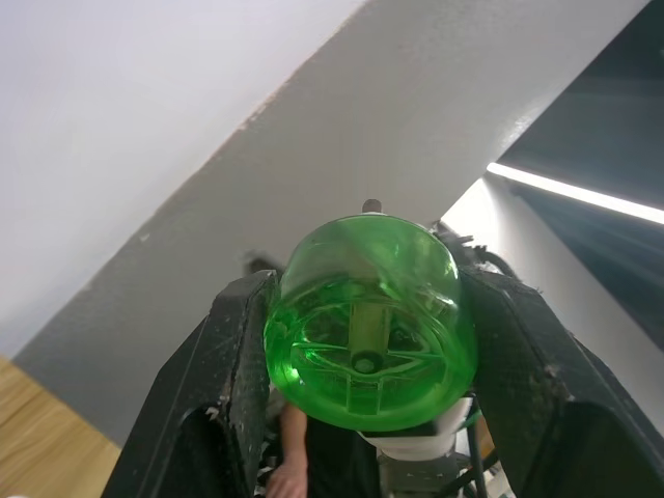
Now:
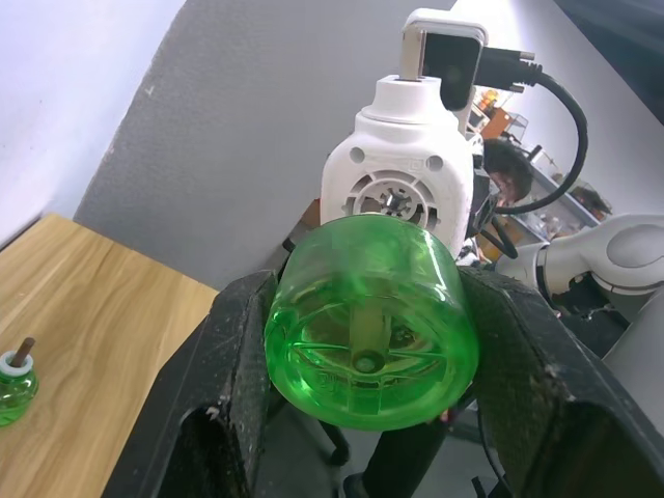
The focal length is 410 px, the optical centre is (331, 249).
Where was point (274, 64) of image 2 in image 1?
[268, 234]
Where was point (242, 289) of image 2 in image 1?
on the gripper
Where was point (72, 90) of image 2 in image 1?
[57, 228]
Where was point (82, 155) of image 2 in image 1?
[52, 287]
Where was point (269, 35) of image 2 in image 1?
[269, 209]
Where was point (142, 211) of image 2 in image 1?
[99, 354]
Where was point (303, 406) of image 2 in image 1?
on the gripper
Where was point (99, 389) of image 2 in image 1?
out of view
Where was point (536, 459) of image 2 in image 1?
on the gripper
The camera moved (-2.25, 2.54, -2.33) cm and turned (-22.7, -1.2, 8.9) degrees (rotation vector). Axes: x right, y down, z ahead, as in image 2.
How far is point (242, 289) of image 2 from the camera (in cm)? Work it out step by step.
Same point in image 1: it moves with the camera, so can't triangulate
Estimated depth ≈ 8.5 cm
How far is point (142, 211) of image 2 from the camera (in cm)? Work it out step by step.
Same point in image 1: (99, 354)
Lens distortion: small
Without the rotation = (99, 354) rotated by (22.7, 1.2, -8.9) degrees = (124, 222)
Shift in x = 124 - 142 = -18 px
Pixels from centre = 124 - 331 = -207 px
Depth = (focal length · move right - pixels from centre · move ahead) / shift = (410 · (-2.25) - (-207) · (-2.33)) / (-18) = (-922.5 - 482.31) / (-18) = -1404.81 / (-18) = 78.0 cm
